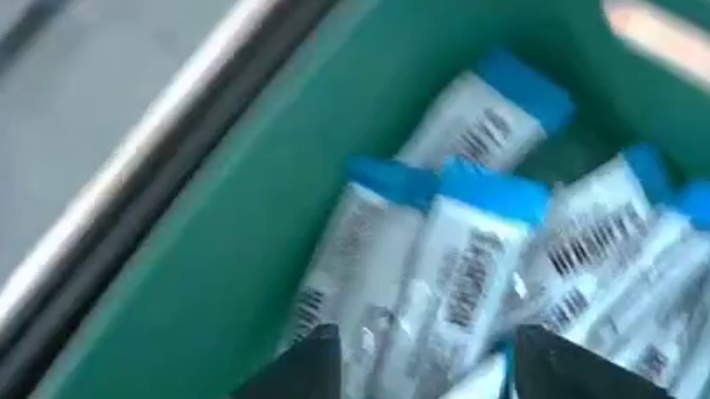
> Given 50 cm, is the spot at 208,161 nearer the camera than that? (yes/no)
Yes
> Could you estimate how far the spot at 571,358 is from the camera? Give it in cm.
Approximately 8.5 cm
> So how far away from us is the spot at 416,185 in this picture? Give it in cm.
Approximately 18.0 cm
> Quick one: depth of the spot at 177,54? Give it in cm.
Approximately 125.3 cm
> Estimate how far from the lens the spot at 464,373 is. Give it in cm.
Approximately 16.9 cm
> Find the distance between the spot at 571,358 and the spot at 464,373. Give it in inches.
Approximately 3.5 in
